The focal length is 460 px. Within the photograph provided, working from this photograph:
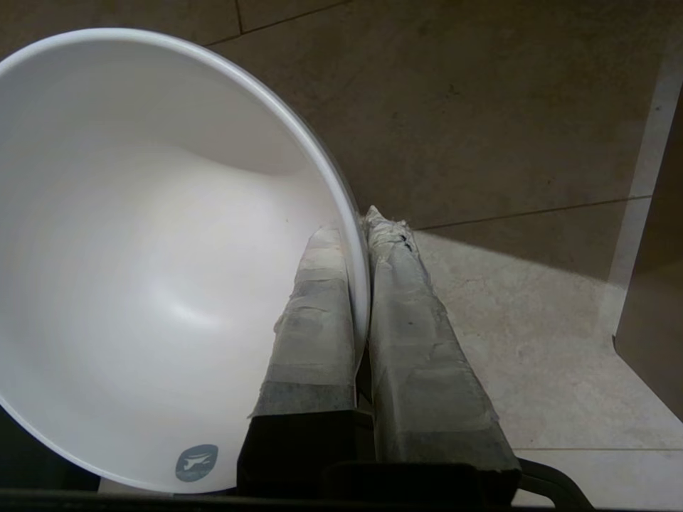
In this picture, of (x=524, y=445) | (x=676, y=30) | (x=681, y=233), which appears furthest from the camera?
(x=524, y=445)

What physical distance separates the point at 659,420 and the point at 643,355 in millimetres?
196

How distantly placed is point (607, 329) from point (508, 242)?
0.172m

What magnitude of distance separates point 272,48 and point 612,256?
1.839 feet

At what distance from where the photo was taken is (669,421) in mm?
615

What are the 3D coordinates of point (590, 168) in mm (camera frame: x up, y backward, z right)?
(113, -605, 320)

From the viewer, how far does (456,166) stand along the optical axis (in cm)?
64.4

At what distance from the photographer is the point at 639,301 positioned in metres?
0.529

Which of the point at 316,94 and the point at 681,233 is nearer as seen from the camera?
the point at 681,233

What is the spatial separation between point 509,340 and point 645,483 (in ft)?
0.847

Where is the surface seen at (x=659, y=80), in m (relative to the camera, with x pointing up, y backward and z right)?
(0.216, -0.575, 0.388)

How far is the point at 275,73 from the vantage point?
691 millimetres

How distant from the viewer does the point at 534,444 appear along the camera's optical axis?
66.3cm

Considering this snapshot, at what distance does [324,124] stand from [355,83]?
73mm

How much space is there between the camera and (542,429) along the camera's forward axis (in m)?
0.658

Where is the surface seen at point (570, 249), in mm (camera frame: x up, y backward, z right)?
(8, -622, 303)

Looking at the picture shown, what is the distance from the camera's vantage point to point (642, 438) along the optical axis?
627 millimetres

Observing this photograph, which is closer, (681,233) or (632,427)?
(681,233)

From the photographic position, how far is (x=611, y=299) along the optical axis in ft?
2.023

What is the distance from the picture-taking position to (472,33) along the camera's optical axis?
2.034 ft

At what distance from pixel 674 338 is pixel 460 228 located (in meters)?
0.284

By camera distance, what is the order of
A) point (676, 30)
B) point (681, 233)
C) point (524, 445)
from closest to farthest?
1. point (681, 233)
2. point (676, 30)
3. point (524, 445)
